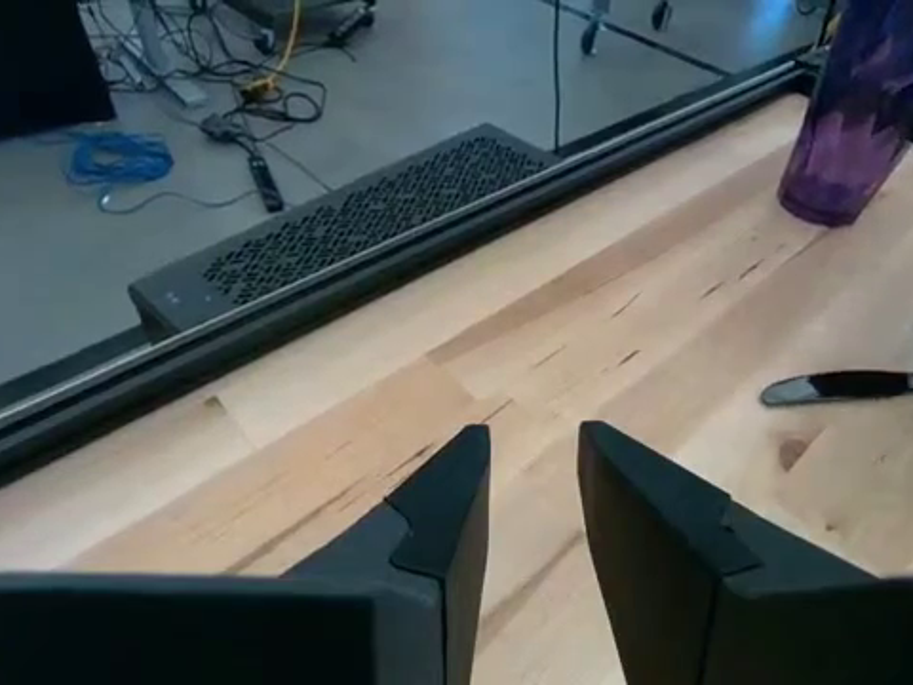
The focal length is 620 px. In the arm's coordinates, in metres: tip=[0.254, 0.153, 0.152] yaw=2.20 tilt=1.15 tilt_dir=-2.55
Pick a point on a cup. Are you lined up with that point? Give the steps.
Cup: at (908, 46)
Where the gripper would land if it went straight down: below the image
Gap right in the image ≈ 0.249 m
Gap up in the image ≈ 0.325 m
Image right, in the arm's axes = (cos(yaw), sin(yaw)) = (cos(2.20), sin(2.20)) = (-0.589, 0.808)
Image up, in the arm's axes = (-sin(yaw), cos(yaw)) = (-0.808, -0.589)
Move = gap right × image right + gap up × image up = 0.249 × (-0.589, 0.808) + 0.325 × (-0.808, -0.589) = (-0.409, 0.010) m
Target = tip + move = (0.254, 0.153) + (-0.409, 0.010) = (-0.155, 0.163) m
Length of the move = √((-0.409)² + 0.010²) = 0.409 m
Lined up (within 0.02 m)? 0.409 ≥ 0.02, so no
